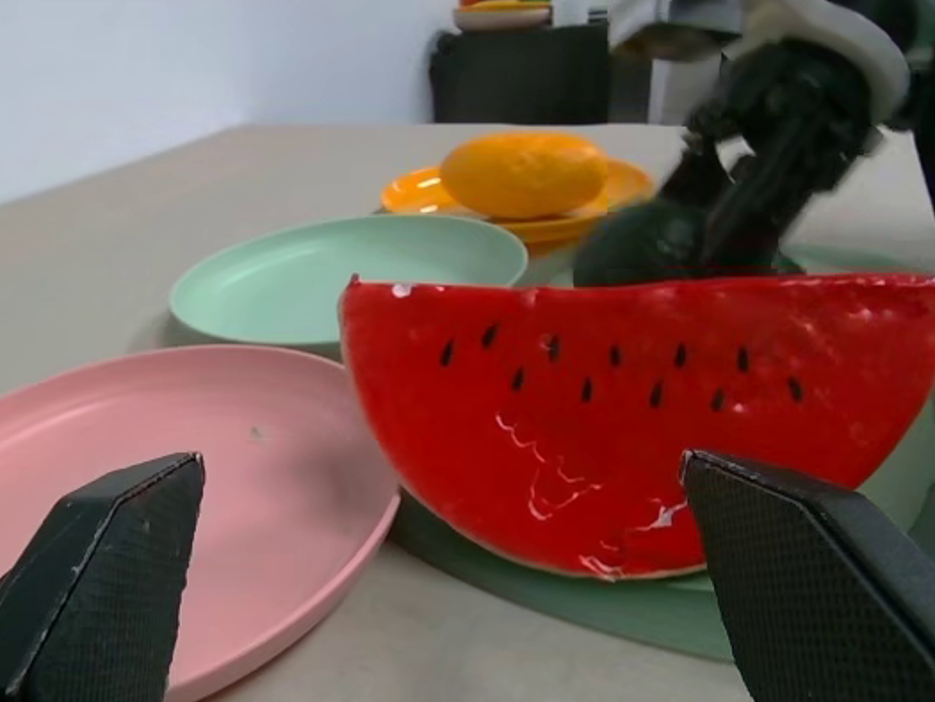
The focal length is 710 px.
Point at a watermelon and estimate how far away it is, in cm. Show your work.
Location: (629, 432)
Edges: (373, 429), (911, 425)
Apparent size = sqrt((911 - 373)**2 + (429 - 425)**2) = 538 px
True size ~ 13.9 cm
Distance = focal length * true size / apparent size = 710 * 13.9 / 538 = 18.3 cm
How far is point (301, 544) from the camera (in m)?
0.226
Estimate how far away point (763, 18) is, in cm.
24.7
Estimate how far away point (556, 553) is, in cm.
19.8
